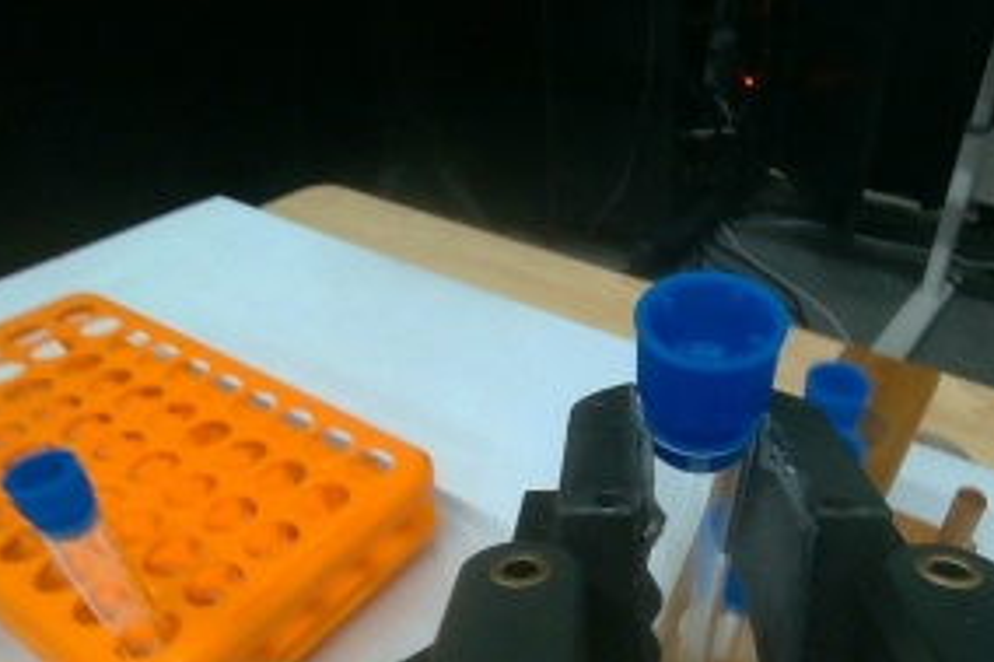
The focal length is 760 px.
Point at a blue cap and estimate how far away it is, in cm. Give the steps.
Location: (712, 316)
Endpoints: (710, 271), (710, 467)
Apparent size = 467 - 271 = 196 px
Real size ≈ 1.9 cm
Depth = focal length * real size / apparent size = 760 * 1.9 / 196 = 7.4 cm
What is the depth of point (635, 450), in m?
0.08
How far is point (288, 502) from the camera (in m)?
0.27
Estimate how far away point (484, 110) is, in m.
1.54
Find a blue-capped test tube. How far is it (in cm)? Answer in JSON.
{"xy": [47, 485], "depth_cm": 17.8}
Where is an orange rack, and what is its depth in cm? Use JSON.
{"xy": [267, 502], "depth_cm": 26.6}
